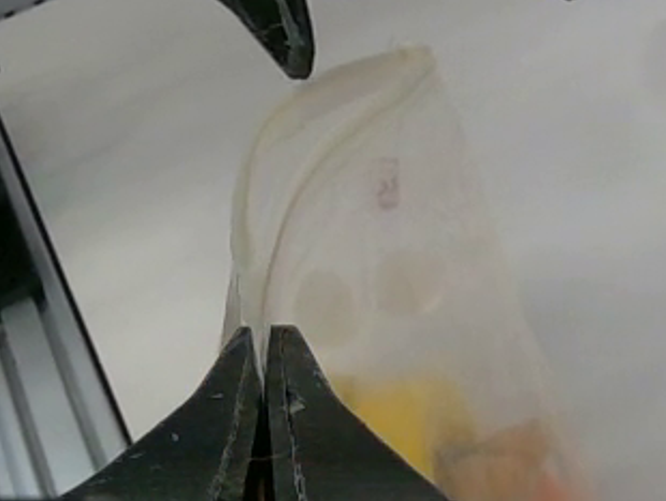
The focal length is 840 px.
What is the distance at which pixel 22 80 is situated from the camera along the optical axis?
2.208 ft

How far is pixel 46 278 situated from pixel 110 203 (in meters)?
0.069

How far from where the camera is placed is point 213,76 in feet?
2.091

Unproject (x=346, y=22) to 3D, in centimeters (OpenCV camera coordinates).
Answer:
(1.0, -17.8, 65.5)

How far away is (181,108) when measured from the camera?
61.9cm

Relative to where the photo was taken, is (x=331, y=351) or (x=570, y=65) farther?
(x=570, y=65)

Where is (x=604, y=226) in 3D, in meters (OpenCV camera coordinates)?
(0.156, -0.014, 0.494)

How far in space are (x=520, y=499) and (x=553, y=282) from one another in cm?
12.8

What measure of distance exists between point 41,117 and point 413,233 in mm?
318

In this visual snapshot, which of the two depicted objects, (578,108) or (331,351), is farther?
(578,108)

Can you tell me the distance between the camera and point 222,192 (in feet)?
1.832

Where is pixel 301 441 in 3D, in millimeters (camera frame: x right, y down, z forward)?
(-4, 21, 92)

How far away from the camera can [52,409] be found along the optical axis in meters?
0.468

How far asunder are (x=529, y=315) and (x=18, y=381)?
295mm

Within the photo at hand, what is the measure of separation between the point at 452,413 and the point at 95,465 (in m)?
0.189

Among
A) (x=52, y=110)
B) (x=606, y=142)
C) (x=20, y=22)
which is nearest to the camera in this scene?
(x=606, y=142)

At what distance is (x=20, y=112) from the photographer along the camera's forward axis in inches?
25.45

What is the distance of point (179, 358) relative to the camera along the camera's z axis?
0.479 meters

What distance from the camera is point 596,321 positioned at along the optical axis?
0.456 meters

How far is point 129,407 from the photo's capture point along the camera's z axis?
0.463 metres

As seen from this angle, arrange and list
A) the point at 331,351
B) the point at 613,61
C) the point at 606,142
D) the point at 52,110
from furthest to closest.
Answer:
the point at 52,110, the point at 613,61, the point at 606,142, the point at 331,351

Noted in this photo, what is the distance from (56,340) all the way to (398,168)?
237 mm

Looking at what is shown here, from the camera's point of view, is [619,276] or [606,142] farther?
[606,142]
